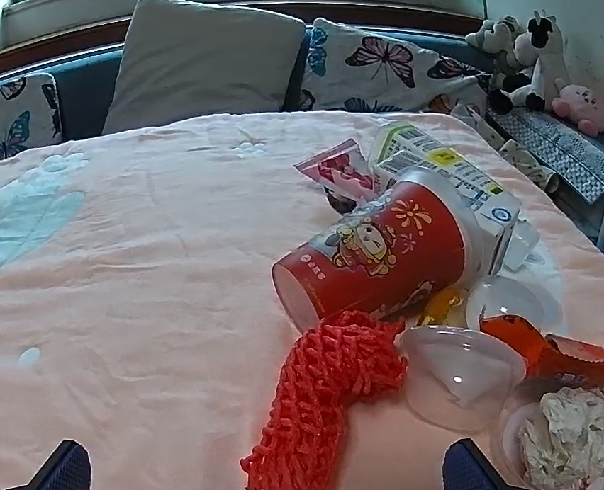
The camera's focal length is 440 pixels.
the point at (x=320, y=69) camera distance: 1219 mm
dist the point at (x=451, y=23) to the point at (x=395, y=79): 653 mm
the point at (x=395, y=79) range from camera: 1223 mm
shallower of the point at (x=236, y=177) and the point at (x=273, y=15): the point at (x=236, y=177)
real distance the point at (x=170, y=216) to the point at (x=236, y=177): 93 mm
